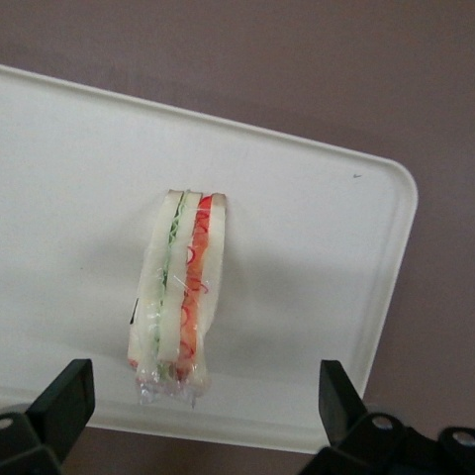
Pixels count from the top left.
**Please state the horizontal and vertical adjustment that aligns the gripper's axis with the tray at (x=18, y=197).**
14.9 cm to the left and 6.5 cm up, roughly.

**need to line up on the sandwich at (x=178, y=298), how much each way**
Go 2.3 cm to the left and 0.7 cm up.

